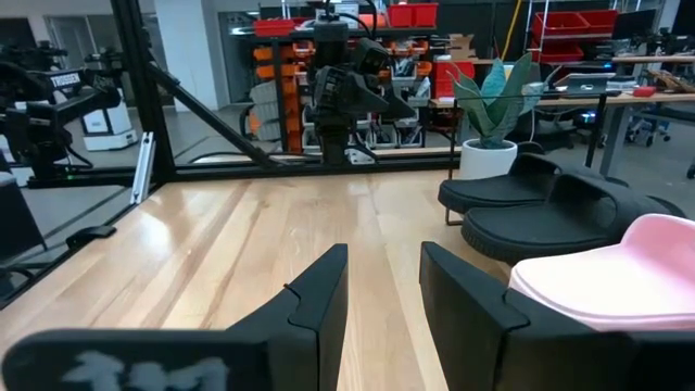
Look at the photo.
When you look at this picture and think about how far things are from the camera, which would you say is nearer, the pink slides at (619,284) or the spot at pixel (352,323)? the pink slides at (619,284)
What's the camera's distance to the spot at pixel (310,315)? 62 mm
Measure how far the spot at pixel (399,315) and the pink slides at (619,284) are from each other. 179 mm
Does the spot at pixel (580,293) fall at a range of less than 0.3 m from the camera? yes
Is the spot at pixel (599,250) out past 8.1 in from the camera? yes
